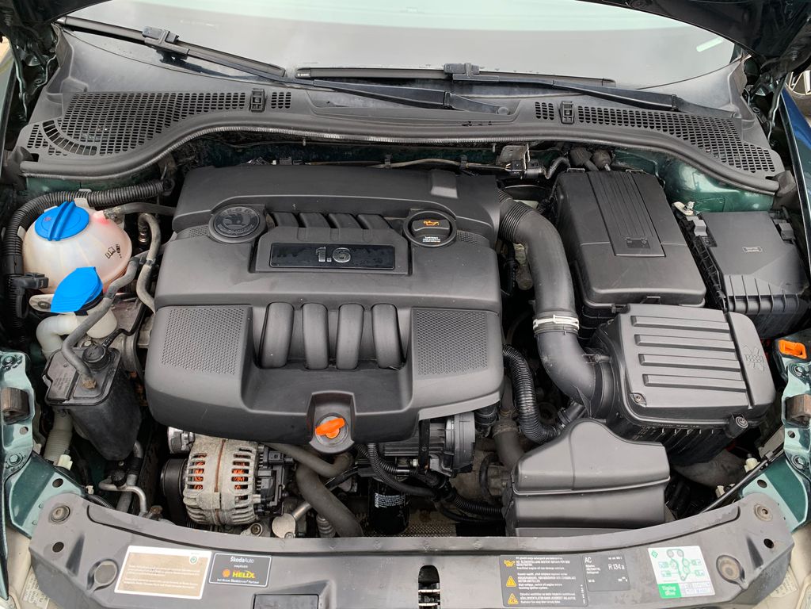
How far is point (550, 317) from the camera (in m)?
0.945
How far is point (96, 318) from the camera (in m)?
0.941
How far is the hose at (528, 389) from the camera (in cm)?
103.7
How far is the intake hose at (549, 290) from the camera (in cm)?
101.0
